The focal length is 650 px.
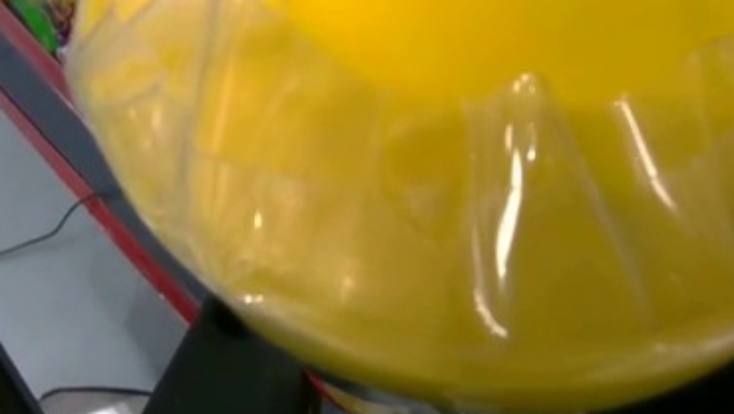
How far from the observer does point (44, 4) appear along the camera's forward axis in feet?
2.930

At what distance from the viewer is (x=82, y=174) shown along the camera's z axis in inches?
49.04

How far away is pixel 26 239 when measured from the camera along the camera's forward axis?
1.287 metres

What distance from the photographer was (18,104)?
1.307 meters

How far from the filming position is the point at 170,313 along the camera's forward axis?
124.0 centimetres

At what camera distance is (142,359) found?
3.978 feet

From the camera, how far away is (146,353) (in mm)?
1217

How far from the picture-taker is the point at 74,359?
1219 millimetres
